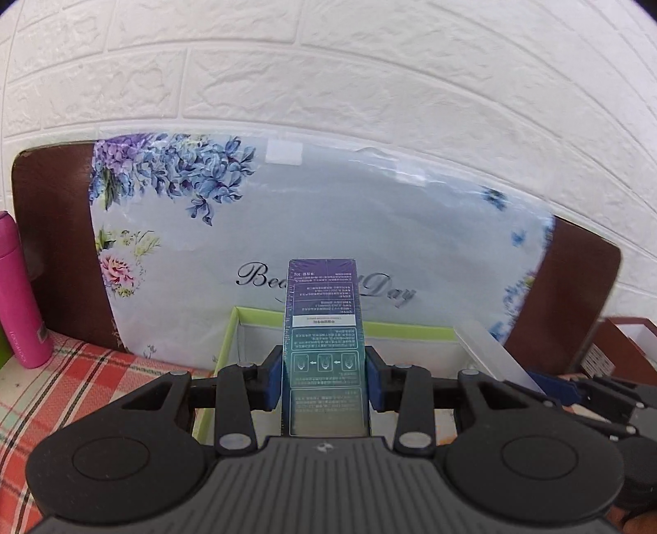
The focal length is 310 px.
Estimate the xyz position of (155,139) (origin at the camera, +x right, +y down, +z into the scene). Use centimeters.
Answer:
(-14.8, -12.2, 21.8)

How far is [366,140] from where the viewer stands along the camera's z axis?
24.7 centimetres

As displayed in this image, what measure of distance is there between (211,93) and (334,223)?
0.161 metres

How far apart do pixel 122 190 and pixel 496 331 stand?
436 mm

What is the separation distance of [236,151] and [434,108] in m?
0.178

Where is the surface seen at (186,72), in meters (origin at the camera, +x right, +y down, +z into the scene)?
(-0.122, -0.182, 0.205)

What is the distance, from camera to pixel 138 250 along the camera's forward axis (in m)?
0.255

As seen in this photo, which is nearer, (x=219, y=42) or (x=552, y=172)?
(x=219, y=42)

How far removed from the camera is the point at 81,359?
0.939ft

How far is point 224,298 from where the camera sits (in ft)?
0.947

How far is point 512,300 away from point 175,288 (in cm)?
37.2

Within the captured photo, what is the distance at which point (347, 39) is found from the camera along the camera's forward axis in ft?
0.659

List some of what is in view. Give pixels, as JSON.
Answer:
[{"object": "pink bottle", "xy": [19, 288]}]

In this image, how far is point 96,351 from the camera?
306mm

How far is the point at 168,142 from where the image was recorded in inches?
8.63

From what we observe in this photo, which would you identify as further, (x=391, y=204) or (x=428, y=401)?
(x=391, y=204)

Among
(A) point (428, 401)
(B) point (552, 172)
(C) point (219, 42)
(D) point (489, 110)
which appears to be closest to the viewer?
(A) point (428, 401)

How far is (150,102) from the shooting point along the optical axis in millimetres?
213
